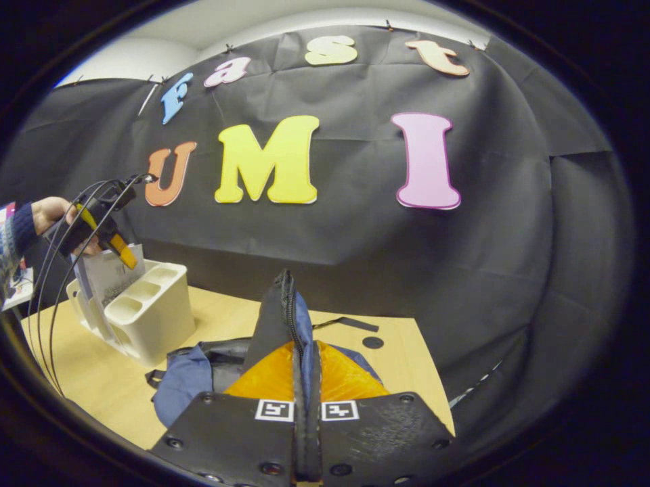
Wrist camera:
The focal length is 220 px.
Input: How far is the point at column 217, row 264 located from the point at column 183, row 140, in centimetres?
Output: roughly 62.8 cm
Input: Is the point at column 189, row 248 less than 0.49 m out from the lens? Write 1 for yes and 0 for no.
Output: 0
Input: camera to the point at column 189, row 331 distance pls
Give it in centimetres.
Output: The point at column 189, row 331 sits about 43.9 cm away.
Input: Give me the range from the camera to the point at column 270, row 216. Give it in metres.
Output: It's 0.633 m away.
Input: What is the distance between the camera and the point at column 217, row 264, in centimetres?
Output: Roughly 69.7 cm.
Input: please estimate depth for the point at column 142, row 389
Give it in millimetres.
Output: About 215 mm.
